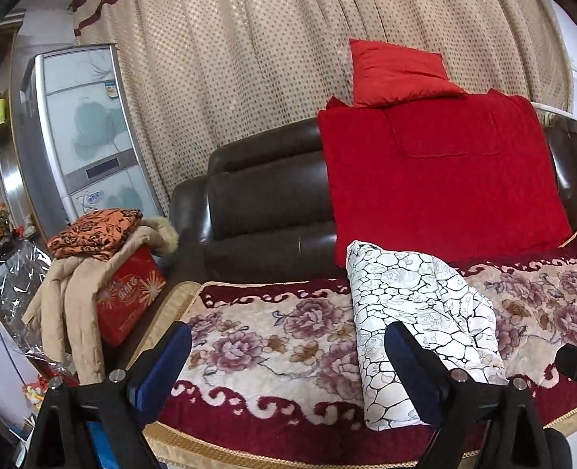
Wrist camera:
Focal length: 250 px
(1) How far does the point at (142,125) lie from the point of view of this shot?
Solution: 40.2 inches
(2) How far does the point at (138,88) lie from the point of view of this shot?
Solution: 36.7 inches
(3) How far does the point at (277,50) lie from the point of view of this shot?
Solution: 31.9 inches
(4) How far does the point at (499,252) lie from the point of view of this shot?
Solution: 20.8 inches
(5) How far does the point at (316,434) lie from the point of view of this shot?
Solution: 11.3 inches
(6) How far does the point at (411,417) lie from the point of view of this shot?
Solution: 8.3 inches
